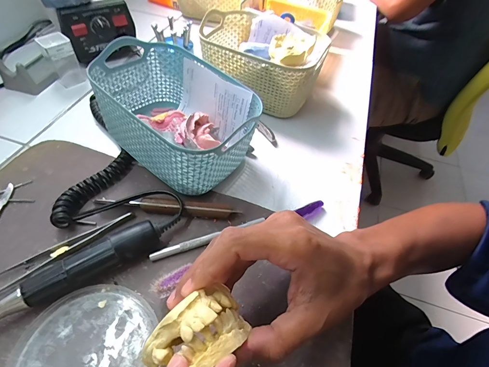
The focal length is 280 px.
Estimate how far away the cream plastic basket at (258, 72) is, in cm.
41.1
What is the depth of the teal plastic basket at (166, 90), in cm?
31.4
